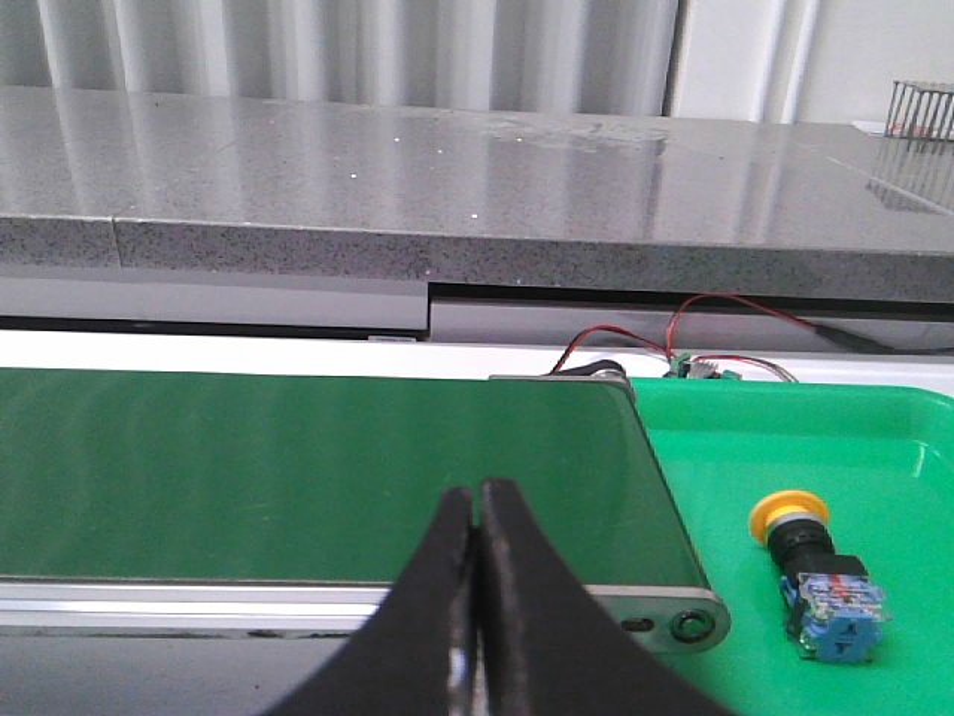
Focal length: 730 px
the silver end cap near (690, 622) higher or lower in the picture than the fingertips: lower
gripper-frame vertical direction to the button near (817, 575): down
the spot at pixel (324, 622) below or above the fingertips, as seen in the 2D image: below
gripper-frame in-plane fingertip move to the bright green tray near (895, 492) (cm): right by 23.9; down by 16.2
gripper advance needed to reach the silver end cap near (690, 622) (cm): 11.3
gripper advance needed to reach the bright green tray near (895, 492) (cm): 27.4
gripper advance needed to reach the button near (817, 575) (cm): 17.0
